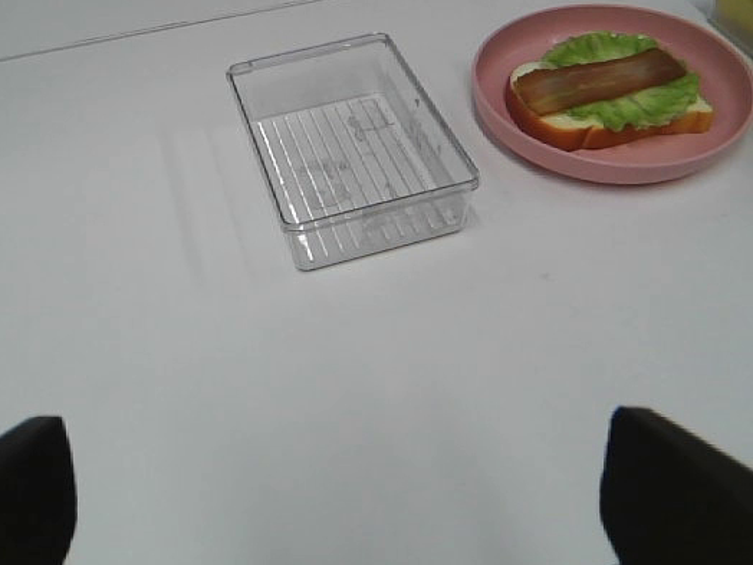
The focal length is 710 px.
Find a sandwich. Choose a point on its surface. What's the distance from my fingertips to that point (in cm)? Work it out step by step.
Where the fingertips would meet: pixel (336, 460), depth ≈ 12.1 cm
Sandwich: pixel (605, 89), depth ≈ 53.9 cm
Ahead = object depth − fingertip depth = 53.9 − 12.1 = 41.8 cm
Right of the fingertips ≈ 20.3 cm
Down from the fingertips ≈ -17.1 cm
Straight-line distance = √(ahead² + right² + down²) = √(41.8² + 20.3² + (-17.1)²) = 49.5 cm
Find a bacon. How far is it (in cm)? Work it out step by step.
Position in the image: (548, 91)
Edge pixels: (520, 97), (675, 59)
Size in the image = √((675 − 520)² + (97 − 59)²) = 160 px
Actual size ≈ 12.6 cm
Distance from the camera = focal length × actual size / size in the image = 710 × 12.6 / 160 = 55.9 cm
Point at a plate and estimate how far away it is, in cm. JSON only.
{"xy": [660, 158], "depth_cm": 52.2}
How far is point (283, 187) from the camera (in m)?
0.529
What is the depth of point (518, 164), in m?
0.536
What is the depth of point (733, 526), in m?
0.087
